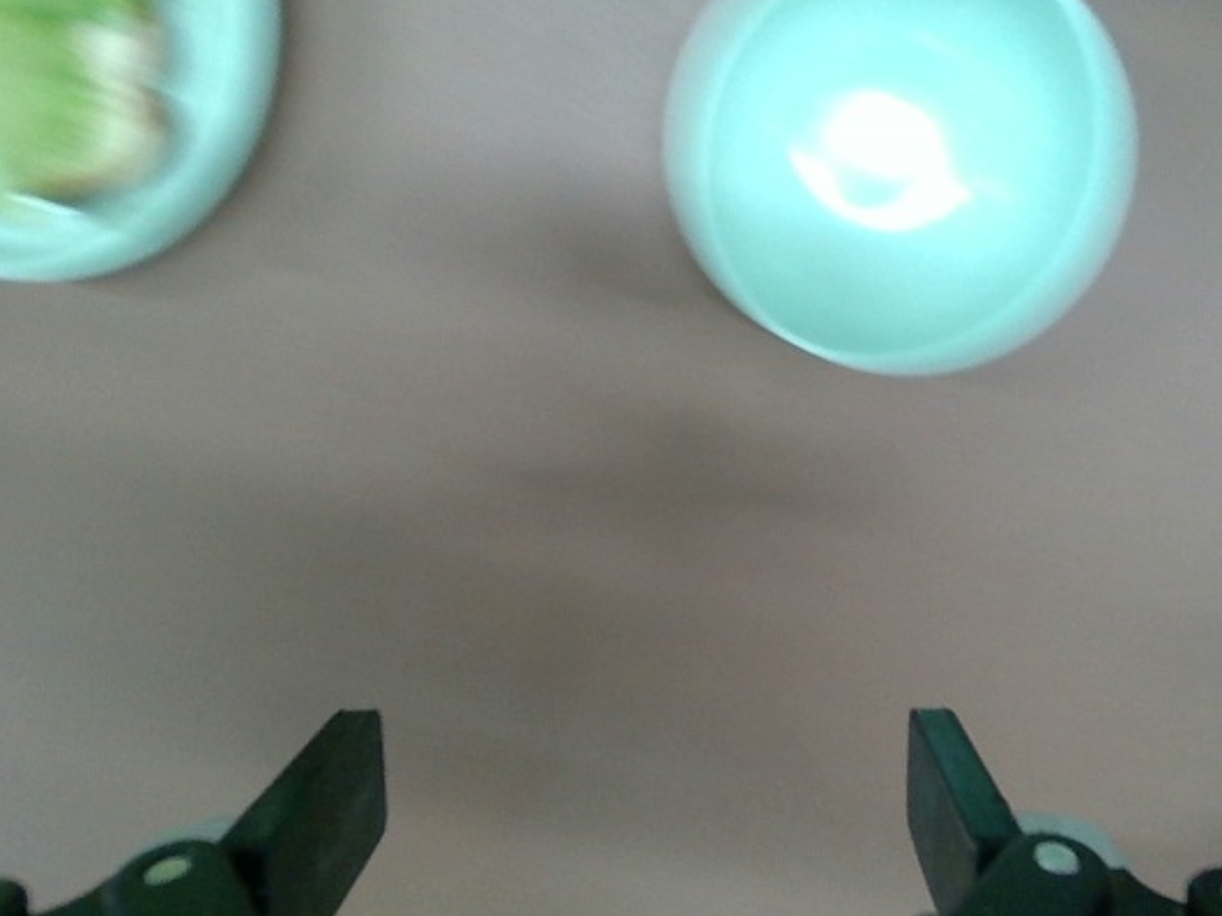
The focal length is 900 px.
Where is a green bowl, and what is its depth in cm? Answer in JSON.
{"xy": [905, 123], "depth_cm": 31.2}
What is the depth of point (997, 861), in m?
0.106
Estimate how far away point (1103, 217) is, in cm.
33.0
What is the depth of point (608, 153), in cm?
32.9
